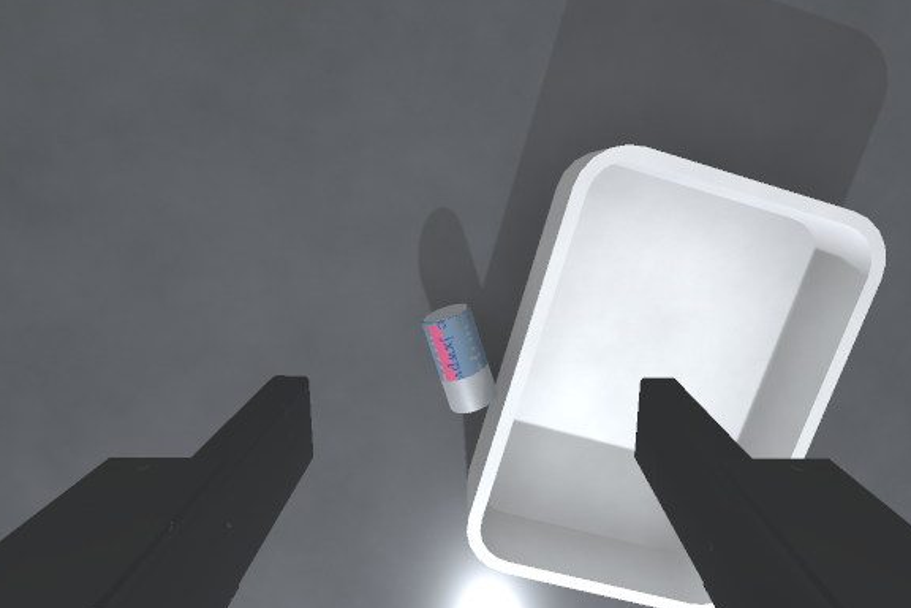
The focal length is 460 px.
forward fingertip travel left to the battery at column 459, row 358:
10.9 centimetres.
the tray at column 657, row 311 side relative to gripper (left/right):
Right.
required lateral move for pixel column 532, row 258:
Right.
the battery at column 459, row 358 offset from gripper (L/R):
0.9 centimetres to the left.
